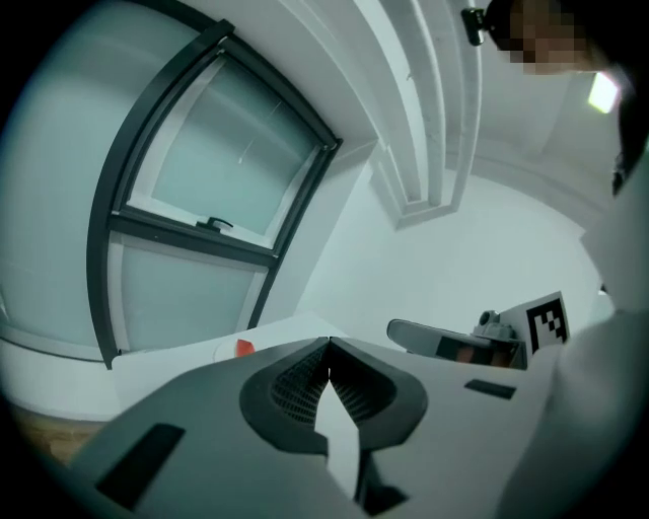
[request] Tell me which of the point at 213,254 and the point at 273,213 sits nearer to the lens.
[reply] the point at 213,254
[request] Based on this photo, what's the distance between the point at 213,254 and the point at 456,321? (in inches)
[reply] 70.7 in
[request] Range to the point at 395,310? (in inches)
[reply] 52.9 in
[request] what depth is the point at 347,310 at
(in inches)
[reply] 53.4 in
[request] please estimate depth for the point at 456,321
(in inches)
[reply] 40.3 in
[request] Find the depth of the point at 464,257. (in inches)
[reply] 43.0 in
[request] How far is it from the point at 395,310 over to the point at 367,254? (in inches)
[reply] 24.4 in
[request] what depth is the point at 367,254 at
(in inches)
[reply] 49.2 in
